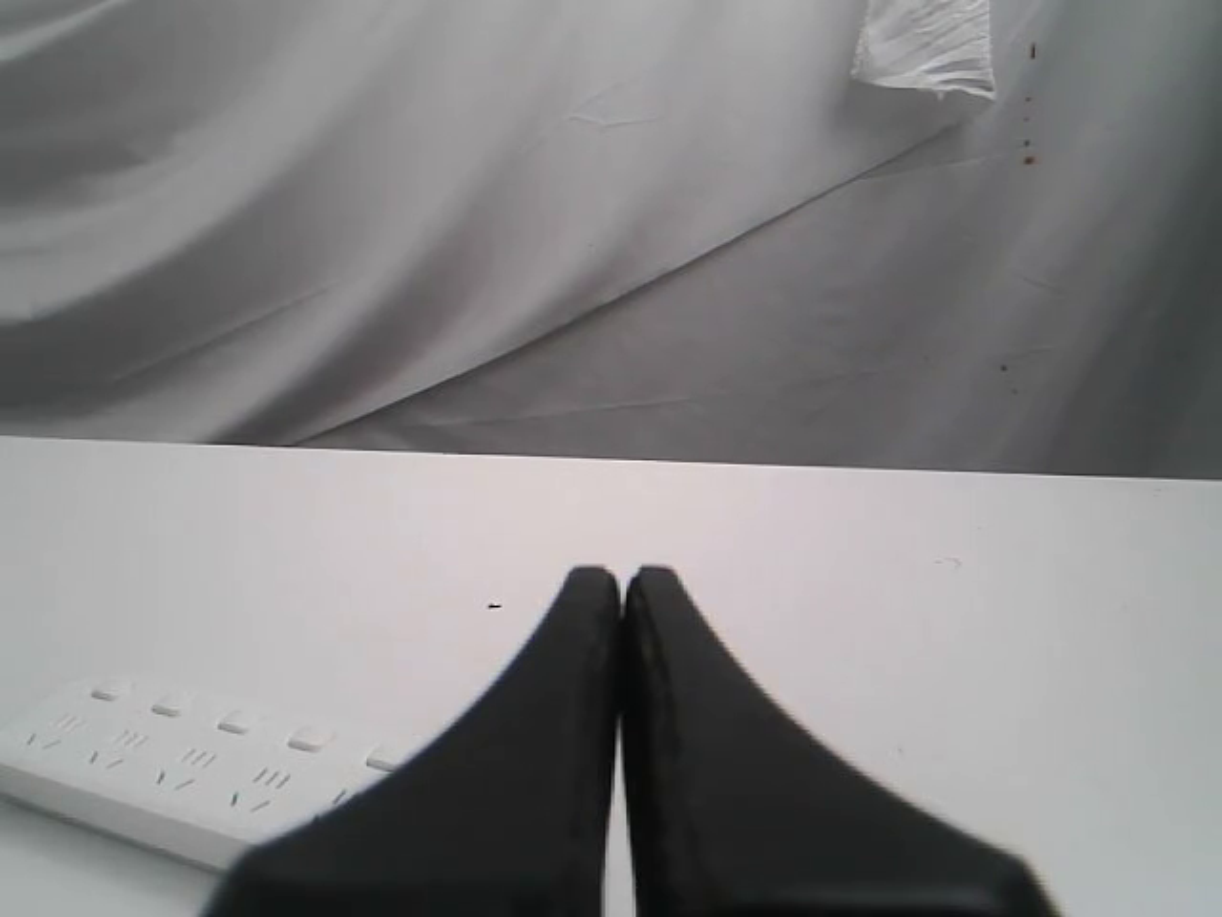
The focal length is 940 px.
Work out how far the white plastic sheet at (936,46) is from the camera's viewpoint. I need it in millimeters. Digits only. 1010
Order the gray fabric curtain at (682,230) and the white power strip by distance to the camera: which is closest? white power strip
